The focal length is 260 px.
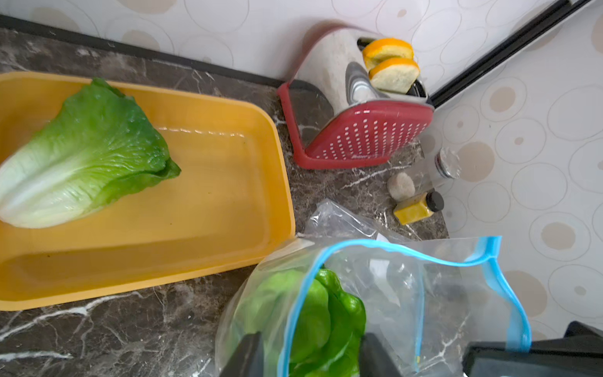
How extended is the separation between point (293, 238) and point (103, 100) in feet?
0.929

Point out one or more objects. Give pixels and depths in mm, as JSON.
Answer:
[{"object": "yellow tray", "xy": [201, 132], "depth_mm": 456}]

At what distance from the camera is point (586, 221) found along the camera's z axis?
52.6 centimetres

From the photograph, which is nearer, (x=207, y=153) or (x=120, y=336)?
(x=120, y=336)

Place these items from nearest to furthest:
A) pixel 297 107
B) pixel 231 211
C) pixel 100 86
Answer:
pixel 100 86 → pixel 231 211 → pixel 297 107

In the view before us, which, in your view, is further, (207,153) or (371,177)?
(371,177)

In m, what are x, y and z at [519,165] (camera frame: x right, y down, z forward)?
(0.542, -0.053, 0.630)

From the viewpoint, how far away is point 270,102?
1.843 ft

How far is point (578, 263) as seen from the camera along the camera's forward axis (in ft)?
1.749

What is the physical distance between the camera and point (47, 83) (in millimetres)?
322

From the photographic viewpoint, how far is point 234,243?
0.421 m

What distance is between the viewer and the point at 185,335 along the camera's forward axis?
35.3 centimetres

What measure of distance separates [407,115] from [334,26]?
0.764ft

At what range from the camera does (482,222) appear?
70.0 centimetres

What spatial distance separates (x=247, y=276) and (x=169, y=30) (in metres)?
0.424

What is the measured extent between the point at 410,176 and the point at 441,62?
0.307 m

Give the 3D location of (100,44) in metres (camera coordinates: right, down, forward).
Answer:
(-0.330, -0.221, 0.446)

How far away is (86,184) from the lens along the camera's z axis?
0.296 meters
